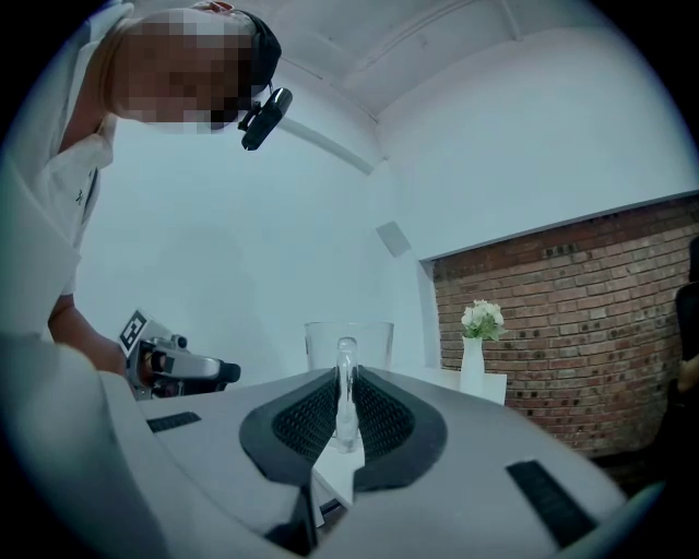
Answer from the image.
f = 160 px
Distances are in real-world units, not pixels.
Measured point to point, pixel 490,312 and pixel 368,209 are 87 cm apart.
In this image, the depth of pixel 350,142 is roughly 93 cm.
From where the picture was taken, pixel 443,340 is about 95 cm away.
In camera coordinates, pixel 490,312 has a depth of 46 cm.
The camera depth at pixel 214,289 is 44 cm.
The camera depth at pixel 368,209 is 100 cm.
